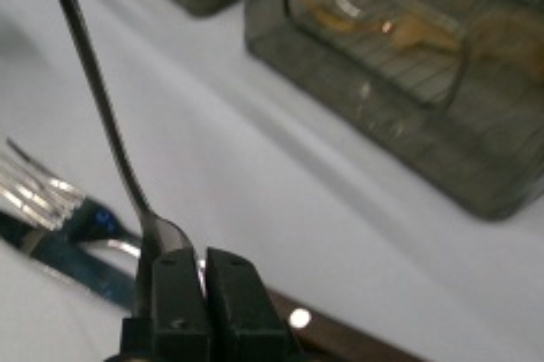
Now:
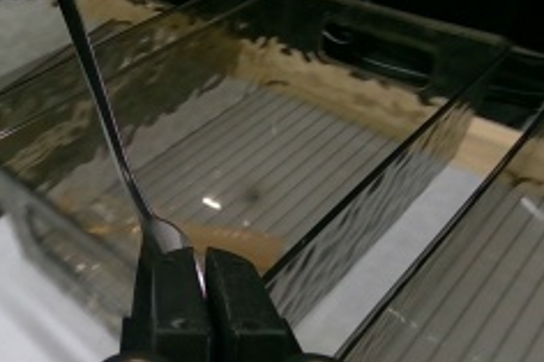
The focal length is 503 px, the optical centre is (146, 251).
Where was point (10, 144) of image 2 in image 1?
out of view
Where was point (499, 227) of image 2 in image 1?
out of view
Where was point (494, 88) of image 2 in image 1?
out of view
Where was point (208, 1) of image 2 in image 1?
out of view
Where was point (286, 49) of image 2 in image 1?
out of view
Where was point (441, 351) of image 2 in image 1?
out of view
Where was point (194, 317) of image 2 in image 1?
on the gripper
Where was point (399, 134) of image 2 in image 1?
out of view
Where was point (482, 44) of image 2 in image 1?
out of view
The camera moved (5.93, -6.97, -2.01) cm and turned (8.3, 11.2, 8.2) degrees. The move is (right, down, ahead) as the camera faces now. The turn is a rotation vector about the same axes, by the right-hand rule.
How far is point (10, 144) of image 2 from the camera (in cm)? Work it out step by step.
Match in image 1: out of view, so can't triangulate
Depth by eye ≈ 25.5 cm
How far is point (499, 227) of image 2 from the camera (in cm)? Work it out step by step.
Match in image 1: out of view, so can't triangulate
Depth by eye ≈ 28.7 cm
